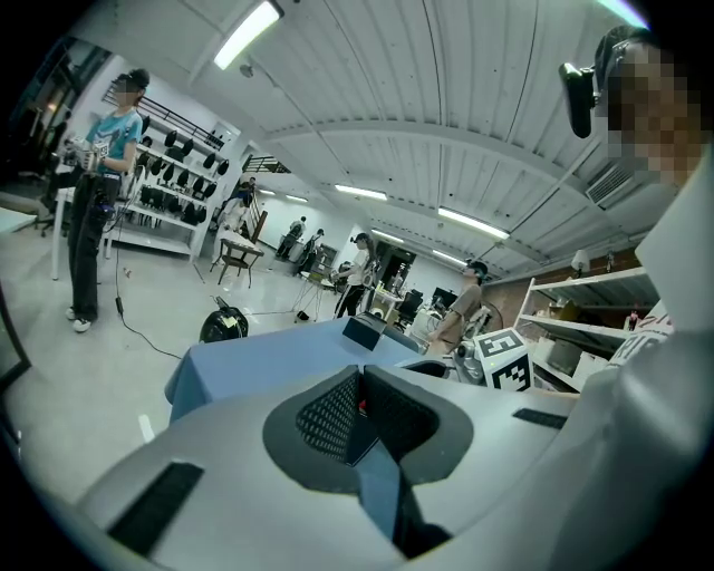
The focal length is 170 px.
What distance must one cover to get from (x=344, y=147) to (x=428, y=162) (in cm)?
143.9

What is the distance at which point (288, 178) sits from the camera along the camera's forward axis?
13.639 feet

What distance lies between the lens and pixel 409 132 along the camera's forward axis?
1.44 m

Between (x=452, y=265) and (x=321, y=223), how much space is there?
3.71 m

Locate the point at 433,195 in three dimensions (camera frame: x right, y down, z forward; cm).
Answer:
(141.8, -166.0, 279.2)

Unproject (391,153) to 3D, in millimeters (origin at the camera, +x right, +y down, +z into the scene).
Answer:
(511, -2014, 2182)

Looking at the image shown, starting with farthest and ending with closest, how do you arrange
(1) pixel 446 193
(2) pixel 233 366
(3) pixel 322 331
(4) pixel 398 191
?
(4) pixel 398 191
(1) pixel 446 193
(3) pixel 322 331
(2) pixel 233 366

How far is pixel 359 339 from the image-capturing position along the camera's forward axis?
25.09 inches

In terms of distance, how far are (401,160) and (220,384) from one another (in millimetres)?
3074

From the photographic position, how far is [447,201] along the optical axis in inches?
107.16

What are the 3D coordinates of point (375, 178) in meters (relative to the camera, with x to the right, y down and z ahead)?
(0.363, -2.170, 3.133)

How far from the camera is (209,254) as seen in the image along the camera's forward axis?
9.017 ft

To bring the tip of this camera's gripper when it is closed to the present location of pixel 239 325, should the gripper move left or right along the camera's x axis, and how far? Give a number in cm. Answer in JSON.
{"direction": "left", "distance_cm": 82.7}

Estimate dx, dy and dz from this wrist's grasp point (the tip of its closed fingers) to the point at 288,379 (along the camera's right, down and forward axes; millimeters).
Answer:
(-157, 153, 209)

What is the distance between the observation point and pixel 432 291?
412.8 centimetres

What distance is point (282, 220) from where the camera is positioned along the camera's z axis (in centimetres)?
455.8

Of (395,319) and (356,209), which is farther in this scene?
(356,209)

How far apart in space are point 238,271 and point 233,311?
2.36 meters

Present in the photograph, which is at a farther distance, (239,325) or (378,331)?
(239,325)

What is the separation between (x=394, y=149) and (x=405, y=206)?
1.53 metres

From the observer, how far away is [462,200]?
2460 mm

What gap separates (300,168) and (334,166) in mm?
1018

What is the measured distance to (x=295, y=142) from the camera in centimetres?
252.6

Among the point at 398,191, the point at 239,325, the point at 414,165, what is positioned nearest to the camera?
the point at 239,325

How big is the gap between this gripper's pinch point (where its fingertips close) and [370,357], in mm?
510

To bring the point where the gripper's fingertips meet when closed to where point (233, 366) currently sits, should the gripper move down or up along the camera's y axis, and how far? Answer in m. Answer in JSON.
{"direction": "down", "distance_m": 0.111}

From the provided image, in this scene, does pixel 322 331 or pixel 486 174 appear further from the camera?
pixel 486 174
